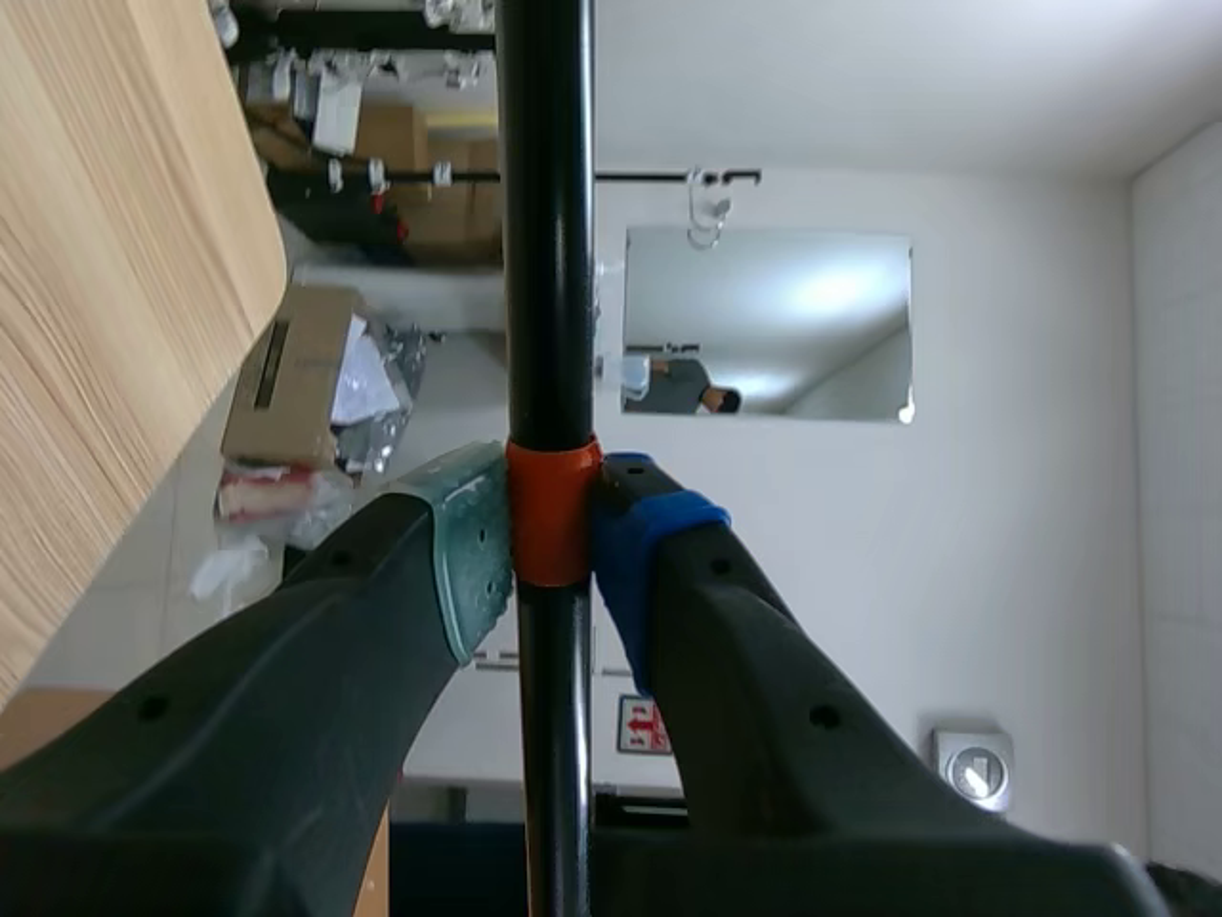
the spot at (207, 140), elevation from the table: 0 inches
